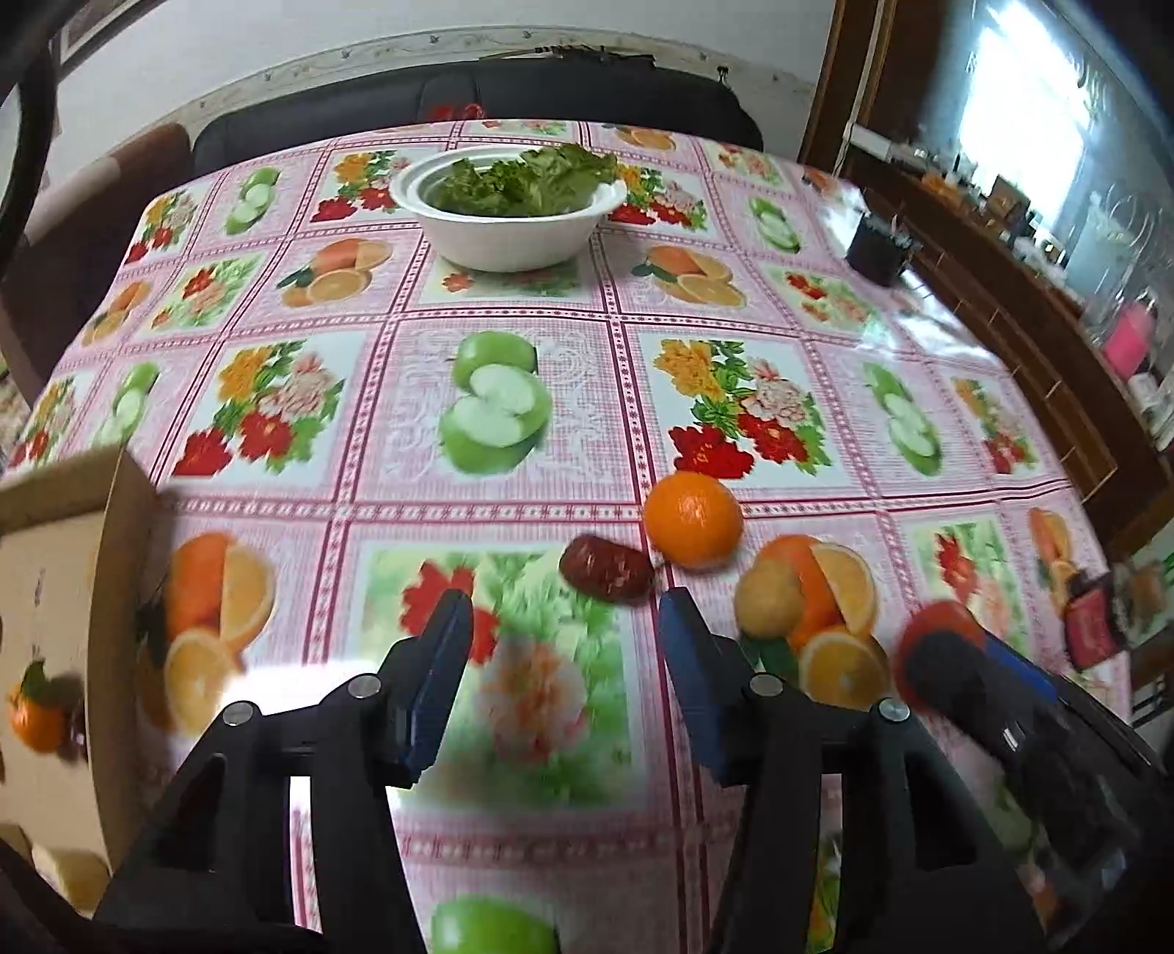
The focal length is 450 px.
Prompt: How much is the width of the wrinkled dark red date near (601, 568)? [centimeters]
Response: 2.0

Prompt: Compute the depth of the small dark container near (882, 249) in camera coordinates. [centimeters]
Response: 30.4

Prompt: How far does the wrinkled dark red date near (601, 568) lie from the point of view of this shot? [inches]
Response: 5.7

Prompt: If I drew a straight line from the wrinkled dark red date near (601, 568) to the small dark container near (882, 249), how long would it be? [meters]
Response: 0.407

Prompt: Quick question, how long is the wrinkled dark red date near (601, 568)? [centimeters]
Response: 3.2

